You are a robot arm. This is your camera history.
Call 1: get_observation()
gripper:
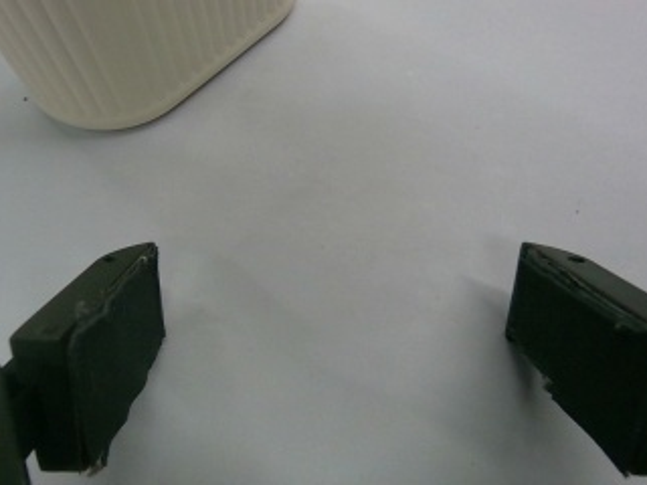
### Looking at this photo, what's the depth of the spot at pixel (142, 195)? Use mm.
117

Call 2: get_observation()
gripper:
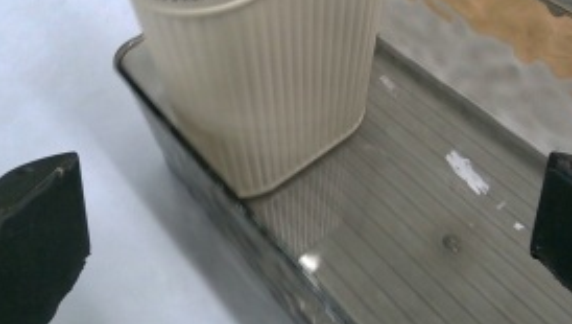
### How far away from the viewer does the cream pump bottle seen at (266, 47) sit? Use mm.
148

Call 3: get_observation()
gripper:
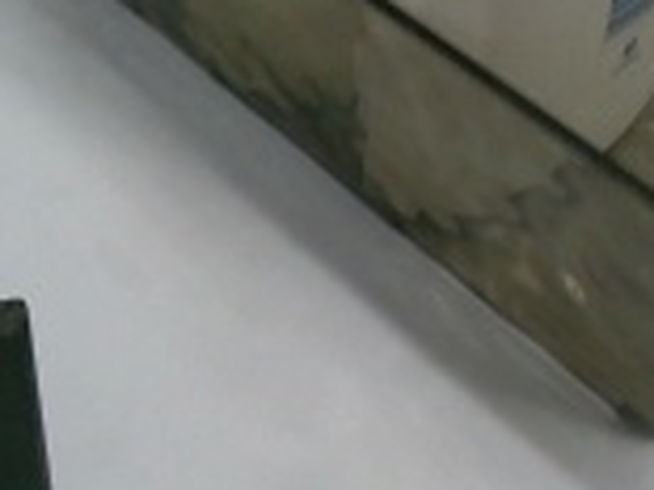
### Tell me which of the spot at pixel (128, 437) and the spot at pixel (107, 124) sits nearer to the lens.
spot at pixel (128, 437)

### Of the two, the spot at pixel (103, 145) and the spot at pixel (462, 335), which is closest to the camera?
spot at pixel (462, 335)

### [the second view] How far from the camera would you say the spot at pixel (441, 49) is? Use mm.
247

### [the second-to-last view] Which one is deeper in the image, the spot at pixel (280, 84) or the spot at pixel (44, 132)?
spot at pixel (44, 132)

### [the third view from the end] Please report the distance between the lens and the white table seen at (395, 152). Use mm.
128

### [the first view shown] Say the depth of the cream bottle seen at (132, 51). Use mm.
109

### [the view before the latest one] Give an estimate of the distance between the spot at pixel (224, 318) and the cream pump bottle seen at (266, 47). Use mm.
117

